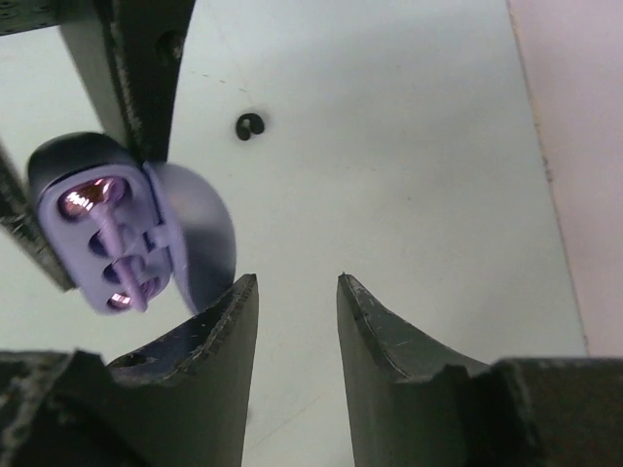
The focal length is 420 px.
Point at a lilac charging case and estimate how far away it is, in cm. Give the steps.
Pixel: (172, 219)
Endpoints: (41, 223), (232, 223)
Size in the image = 232 - 41 = 191 px
True size: about 4.6 cm
Distance from the camera = focal length * true size / size in the image = 420 * 4.6 / 191 = 10.1 cm
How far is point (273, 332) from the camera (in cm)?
39.1
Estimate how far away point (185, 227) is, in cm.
10.2
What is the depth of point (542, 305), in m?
0.584
